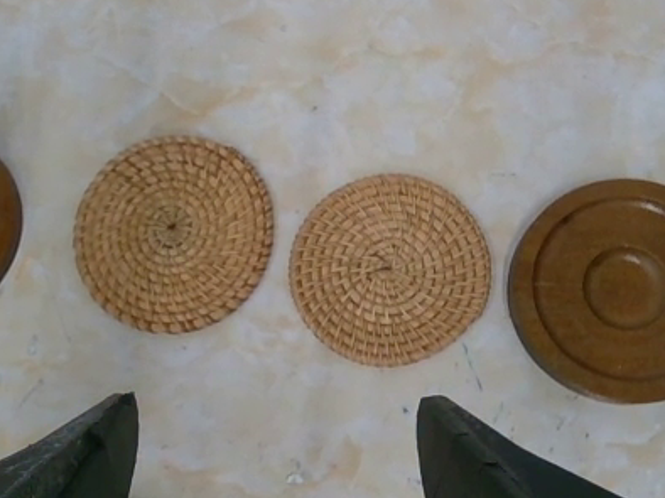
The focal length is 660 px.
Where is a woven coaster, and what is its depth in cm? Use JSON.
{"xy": [176, 223], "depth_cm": 34.6}
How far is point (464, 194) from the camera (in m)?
0.337
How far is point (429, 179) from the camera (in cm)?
34.0
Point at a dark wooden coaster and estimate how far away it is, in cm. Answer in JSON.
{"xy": [628, 286], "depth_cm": 31.6}
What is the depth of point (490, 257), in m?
0.326
